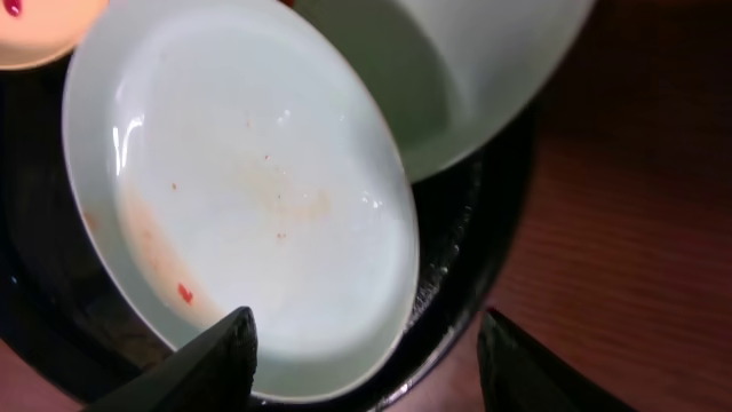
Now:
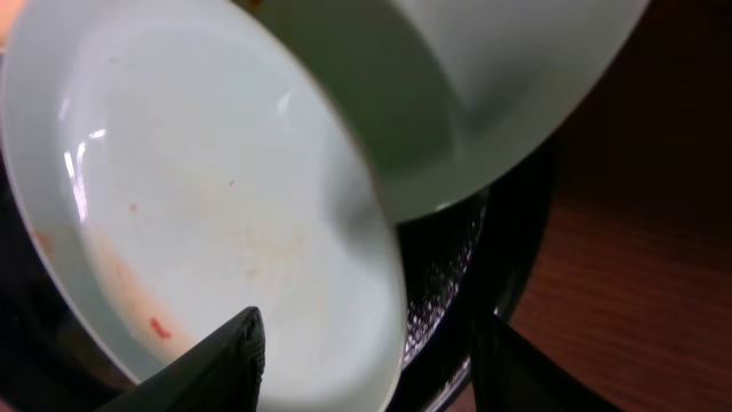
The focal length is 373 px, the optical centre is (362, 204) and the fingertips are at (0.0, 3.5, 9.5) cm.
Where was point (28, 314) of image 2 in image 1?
[67, 300]
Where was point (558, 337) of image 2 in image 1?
[543, 289]
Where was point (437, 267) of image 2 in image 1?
[437, 231]
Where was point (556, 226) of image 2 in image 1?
[538, 191]
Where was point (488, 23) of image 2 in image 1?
[478, 22]
